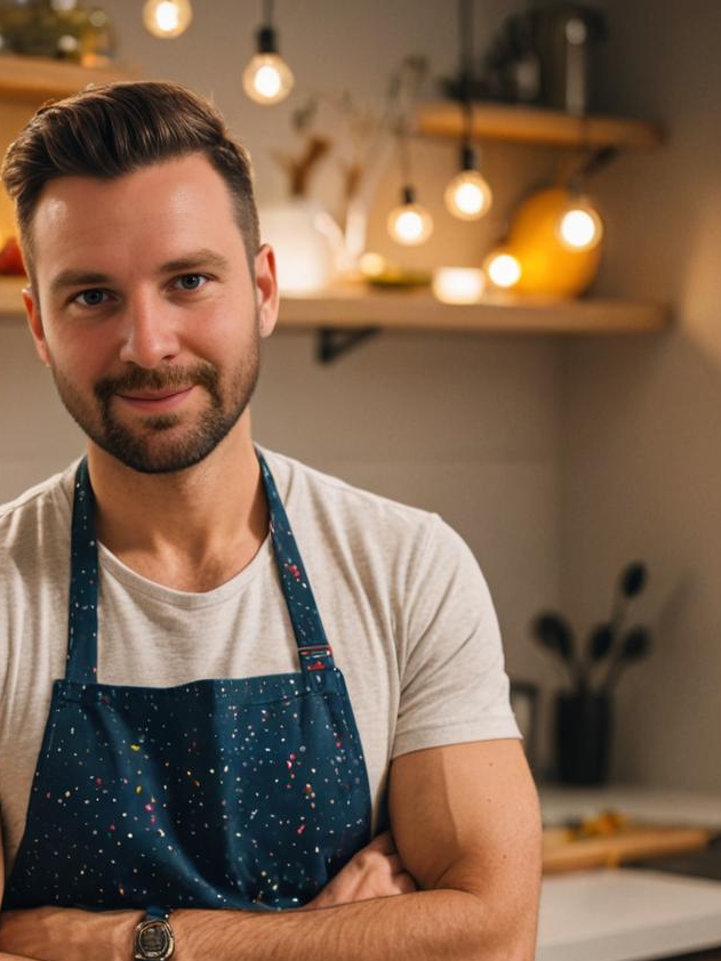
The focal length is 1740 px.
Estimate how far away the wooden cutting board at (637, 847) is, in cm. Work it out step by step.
Endpoints: (543, 848), (705, 845)
Real size ≈ 25.6 cm
Apparent size = sqrt((705 - 543)^2 + (848 - 845)^2) = 162 px
Depth = focal length * real size / apparent size = 1740 * 25.6 / 162 = 275.0 cm
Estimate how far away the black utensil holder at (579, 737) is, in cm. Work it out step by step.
Endpoints: (583, 687), (583, 787)
Real size ≈ 19.8 cm
Apparent size = 787 - 687 = 100 px
Depth = focal length * real size / apparent size = 1740 * 19.8 / 100 = 344.5 cm
